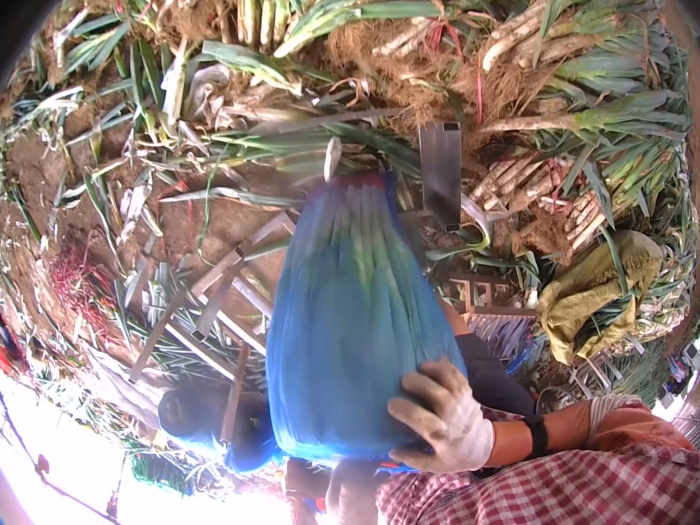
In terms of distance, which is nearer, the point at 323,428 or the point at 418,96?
the point at 323,428

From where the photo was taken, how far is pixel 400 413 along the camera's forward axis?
0.218m

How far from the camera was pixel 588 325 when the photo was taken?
27.22 inches

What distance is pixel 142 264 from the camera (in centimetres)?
73.0

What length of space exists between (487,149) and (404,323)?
639 mm

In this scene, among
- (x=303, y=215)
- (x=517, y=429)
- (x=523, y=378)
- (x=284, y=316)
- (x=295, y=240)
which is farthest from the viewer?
(x=523, y=378)

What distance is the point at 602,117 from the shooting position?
1.064 ft

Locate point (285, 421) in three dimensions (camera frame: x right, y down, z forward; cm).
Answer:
(-8.3, 19.2, 28.3)

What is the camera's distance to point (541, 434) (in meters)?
0.208

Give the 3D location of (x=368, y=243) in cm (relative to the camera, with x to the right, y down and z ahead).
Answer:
(3.0, -3.0, 43.1)

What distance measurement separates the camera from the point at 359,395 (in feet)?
0.835

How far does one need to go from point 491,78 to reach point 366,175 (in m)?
0.384

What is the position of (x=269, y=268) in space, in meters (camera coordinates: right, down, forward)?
(-0.248, 0.018, 0.802)

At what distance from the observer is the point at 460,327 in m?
0.572

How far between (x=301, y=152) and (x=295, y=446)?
62.6 centimetres

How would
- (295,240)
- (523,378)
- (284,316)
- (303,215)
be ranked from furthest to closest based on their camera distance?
(523,378) > (303,215) > (295,240) > (284,316)

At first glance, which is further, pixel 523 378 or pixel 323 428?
pixel 523 378

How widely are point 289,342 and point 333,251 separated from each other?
16.1cm

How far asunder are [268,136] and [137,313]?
34.28 inches

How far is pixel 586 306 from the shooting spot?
62.1 centimetres

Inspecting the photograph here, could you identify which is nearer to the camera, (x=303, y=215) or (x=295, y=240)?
(x=295, y=240)

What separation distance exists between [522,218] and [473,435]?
0.787 metres

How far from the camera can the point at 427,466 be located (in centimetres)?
21.5
